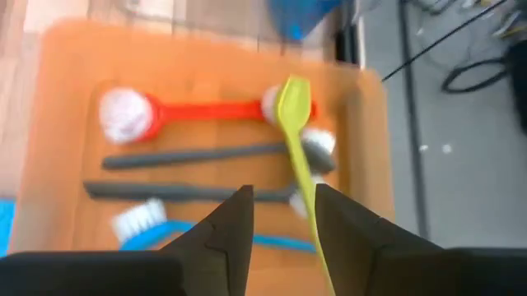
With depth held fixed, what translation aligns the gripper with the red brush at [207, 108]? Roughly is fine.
58 mm left, 7 mm up.
